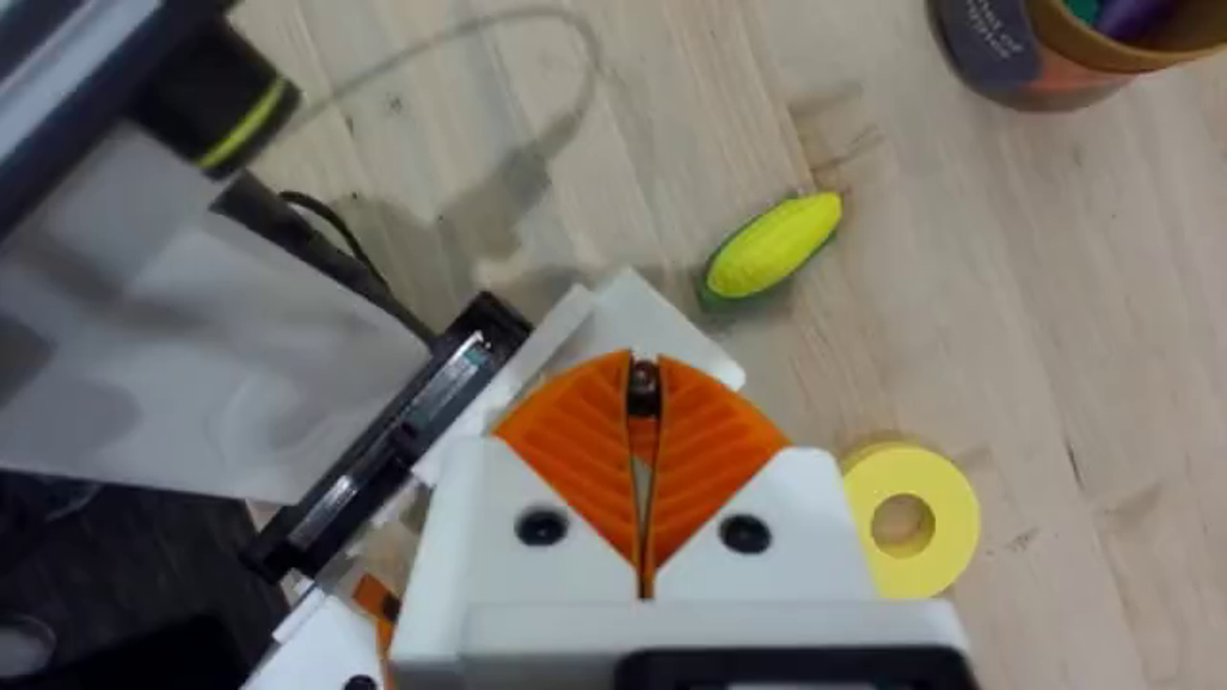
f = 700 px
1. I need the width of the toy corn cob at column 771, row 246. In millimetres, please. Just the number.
34
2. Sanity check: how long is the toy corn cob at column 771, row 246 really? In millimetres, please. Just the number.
88
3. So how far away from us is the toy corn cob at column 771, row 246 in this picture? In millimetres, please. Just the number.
355
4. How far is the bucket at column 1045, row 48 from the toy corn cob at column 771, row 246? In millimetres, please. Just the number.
148
